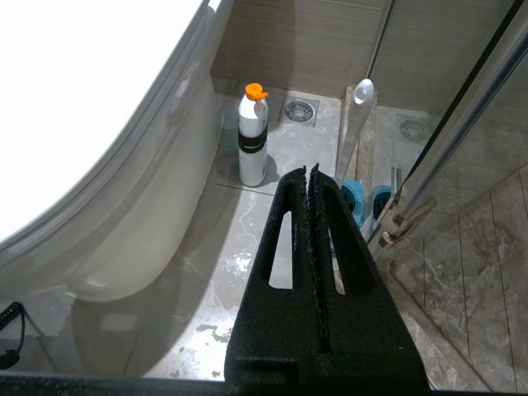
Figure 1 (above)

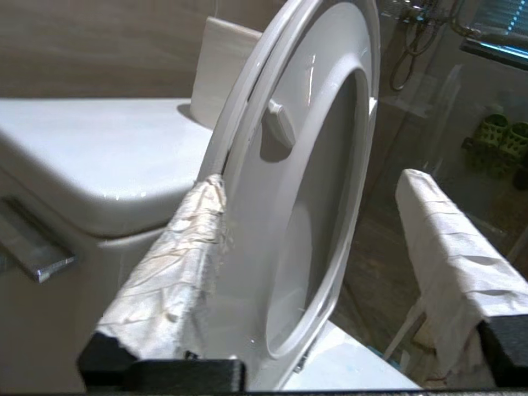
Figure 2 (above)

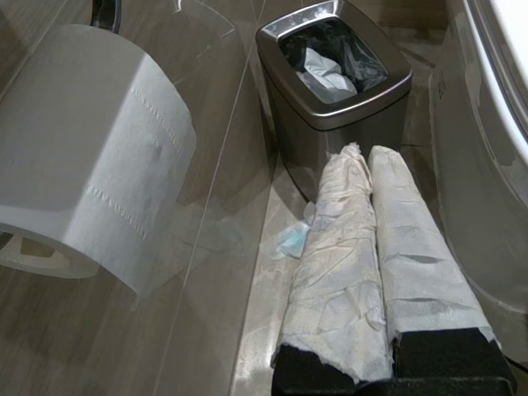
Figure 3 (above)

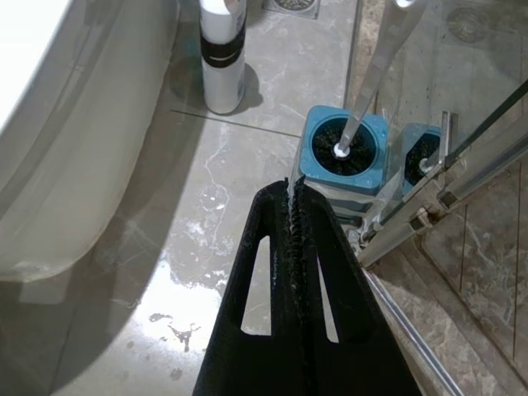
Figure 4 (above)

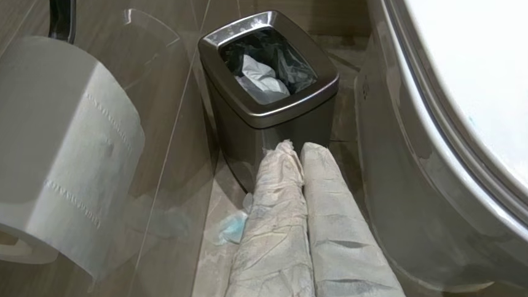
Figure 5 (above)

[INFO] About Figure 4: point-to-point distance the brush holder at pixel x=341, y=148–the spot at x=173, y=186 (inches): 9.4
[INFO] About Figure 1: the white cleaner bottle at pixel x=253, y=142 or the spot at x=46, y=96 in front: spot at x=46, y=96
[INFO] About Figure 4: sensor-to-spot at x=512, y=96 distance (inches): 11.3
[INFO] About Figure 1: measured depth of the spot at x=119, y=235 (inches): 19.4
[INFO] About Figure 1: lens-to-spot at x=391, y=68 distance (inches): 31.5
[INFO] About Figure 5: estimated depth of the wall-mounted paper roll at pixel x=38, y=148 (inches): 6.6
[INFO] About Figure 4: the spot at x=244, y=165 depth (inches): 25.9
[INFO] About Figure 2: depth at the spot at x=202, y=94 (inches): 14.2
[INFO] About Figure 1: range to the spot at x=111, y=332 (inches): 24.0
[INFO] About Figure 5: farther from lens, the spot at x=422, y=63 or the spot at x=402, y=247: spot at x=402, y=247
